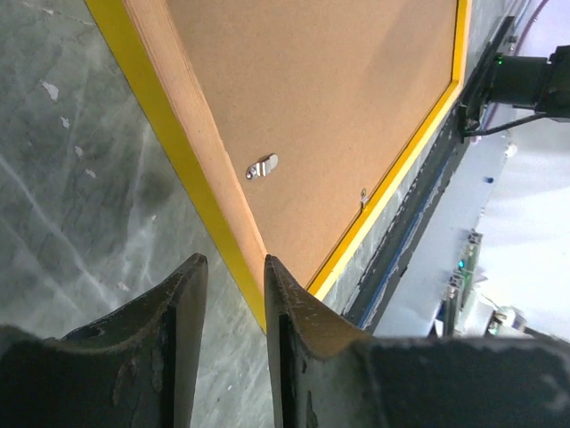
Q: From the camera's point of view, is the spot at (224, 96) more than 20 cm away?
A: no
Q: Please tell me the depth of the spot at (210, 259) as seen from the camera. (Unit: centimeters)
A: 19.9 cm
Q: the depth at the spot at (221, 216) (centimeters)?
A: 17.1 cm
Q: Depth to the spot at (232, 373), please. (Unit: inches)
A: 9.8 in
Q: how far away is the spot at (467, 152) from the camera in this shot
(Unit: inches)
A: 24.9 in
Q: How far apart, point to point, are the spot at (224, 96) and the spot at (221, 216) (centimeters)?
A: 5.2 cm
